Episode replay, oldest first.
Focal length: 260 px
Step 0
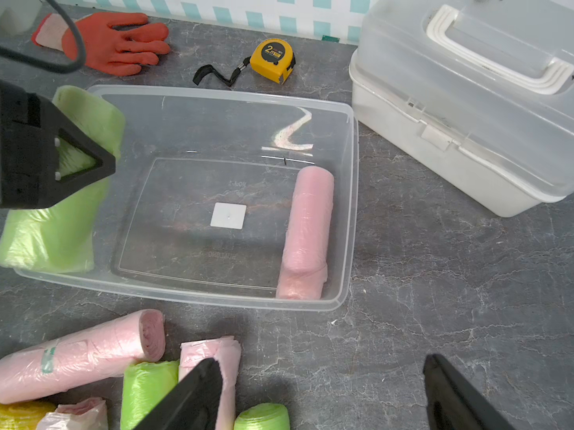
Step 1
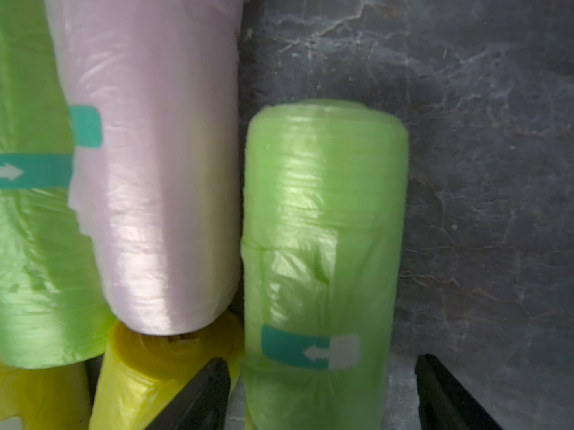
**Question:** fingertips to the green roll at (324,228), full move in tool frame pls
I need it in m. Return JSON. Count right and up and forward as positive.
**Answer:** {"right_m": 0.001, "up_m": 0.057, "forward_m": -0.002}

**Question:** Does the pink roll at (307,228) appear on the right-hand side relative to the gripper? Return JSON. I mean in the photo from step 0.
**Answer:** {"estimate": false}

